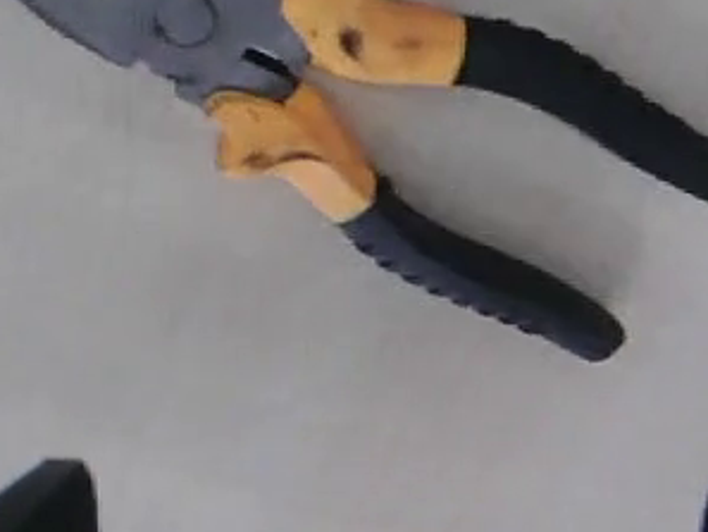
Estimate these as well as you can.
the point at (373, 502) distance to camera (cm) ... 27
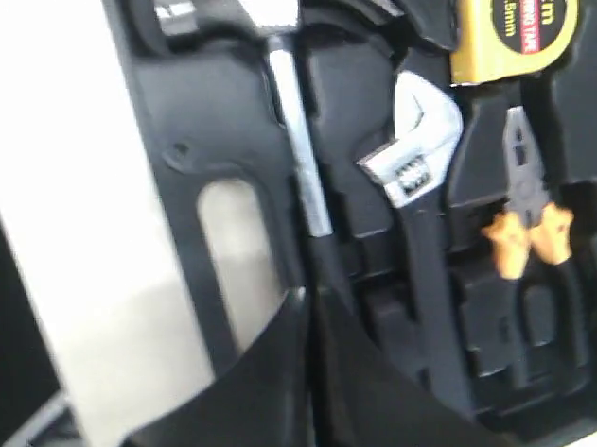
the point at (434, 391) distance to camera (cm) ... 23
